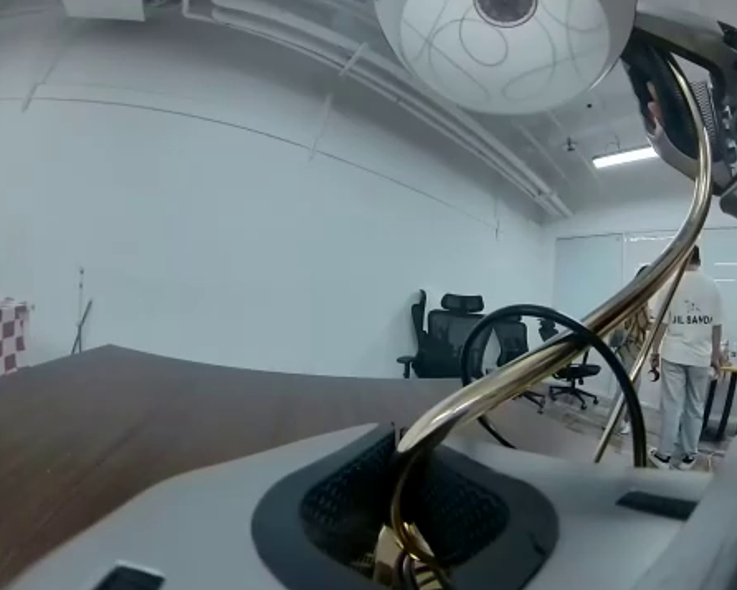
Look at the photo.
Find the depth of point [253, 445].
324mm
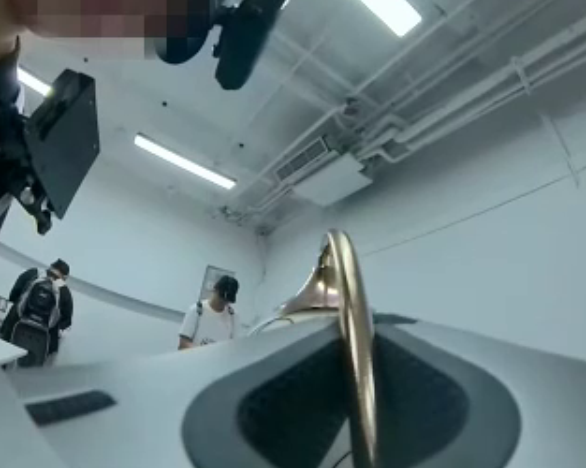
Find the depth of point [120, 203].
3522mm
